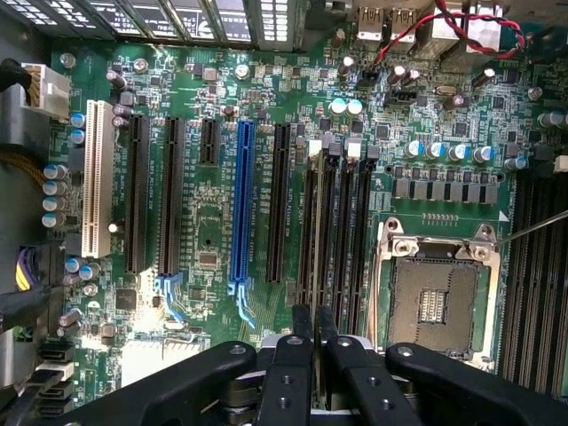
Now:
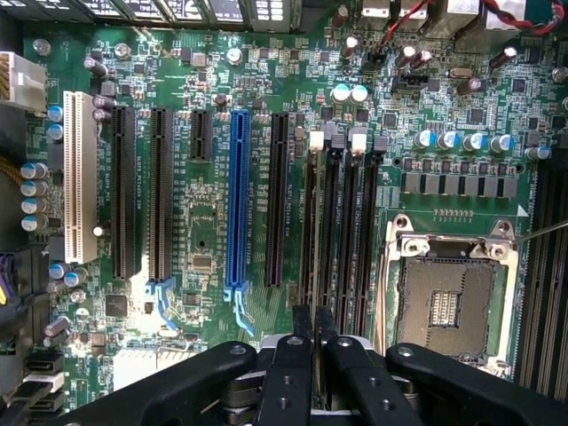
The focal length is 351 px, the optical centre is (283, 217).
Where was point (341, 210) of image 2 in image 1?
[337, 213]
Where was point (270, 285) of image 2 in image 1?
[271, 281]
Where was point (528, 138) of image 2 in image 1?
[507, 149]
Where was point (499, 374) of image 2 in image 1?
[484, 368]
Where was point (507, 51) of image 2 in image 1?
[486, 71]
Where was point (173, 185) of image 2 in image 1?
[183, 188]
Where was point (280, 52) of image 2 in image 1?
[284, 69]
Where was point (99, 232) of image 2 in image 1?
[114, 228]
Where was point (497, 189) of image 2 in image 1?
[479, 196]
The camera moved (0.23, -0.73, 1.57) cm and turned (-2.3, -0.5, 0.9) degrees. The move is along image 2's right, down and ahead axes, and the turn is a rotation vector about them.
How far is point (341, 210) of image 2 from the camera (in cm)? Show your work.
Match in image 1: (337, 213)
Lens distortion: small
With the camera's turn undone = (337, 213) rotated by (2.3, 0.5, -0.9) degrees = (340, 198)
Shift in y = 198 - 210 = -12 px
Pixels from centre = 198 - 217 = -19 px
Depth = (focal length * move down - pixels from centre * move ahead) / shift = (351 * (-0.73) - (-19) * 1.57) / (-12) = (-256.23 - (-29.83)) / (-12) = -226.4 / (-12) = 18.9 cm
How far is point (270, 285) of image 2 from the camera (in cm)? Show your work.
Match in image 1: (271, 281)
Lens distortion: small
With the camera's turn undone = (271, 281) rotated by (2.3, 0.5, -0.9) degrees = (275, 267)
Shift in y = 267 - 285 = -18 px
Pixels from centre = 267 - 217 = 50 px
Depth = (focal length * move down - pixels from centre * move ahead) / shift = (351 * (-0.73) - 50 * 1.57) / (-18) = (-256.23 - 78.5) / (-18) = -334.73 / (-18) = 18.6 cm
